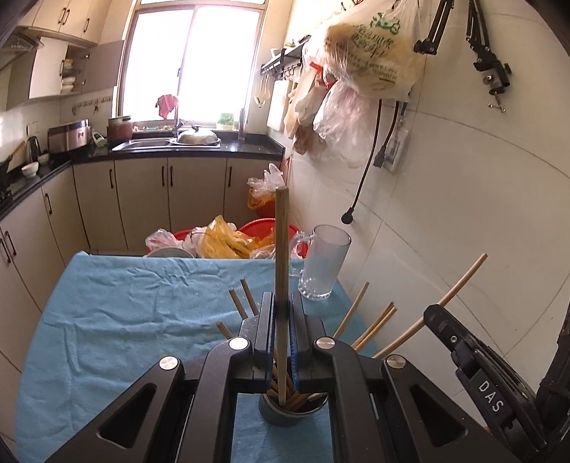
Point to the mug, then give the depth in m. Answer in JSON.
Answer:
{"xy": [326, 260], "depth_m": 0.444}

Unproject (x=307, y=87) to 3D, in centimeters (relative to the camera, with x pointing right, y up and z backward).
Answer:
(9.4, 60.7, -81.5)

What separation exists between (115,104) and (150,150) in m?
0.851

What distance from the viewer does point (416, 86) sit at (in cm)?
39.8

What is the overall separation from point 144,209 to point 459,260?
62.26 inches

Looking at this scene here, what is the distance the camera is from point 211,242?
2.614 ft

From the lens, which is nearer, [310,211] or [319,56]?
[319,56]

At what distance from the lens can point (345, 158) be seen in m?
0.593

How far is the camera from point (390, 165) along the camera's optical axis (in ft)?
1.691

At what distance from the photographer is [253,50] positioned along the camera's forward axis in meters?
1.417

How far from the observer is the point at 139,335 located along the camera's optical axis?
31.0 centimetres

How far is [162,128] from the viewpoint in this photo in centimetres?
153.7

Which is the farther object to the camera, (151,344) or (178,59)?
(178,59)

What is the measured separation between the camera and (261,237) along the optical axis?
961 millimetres

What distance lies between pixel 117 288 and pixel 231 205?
110.5 centimetres

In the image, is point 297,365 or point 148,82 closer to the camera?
point 297,365

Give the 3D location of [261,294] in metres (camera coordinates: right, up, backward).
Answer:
(-0.050, -0.133, -0.471)

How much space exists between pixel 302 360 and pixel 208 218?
1.479 meters
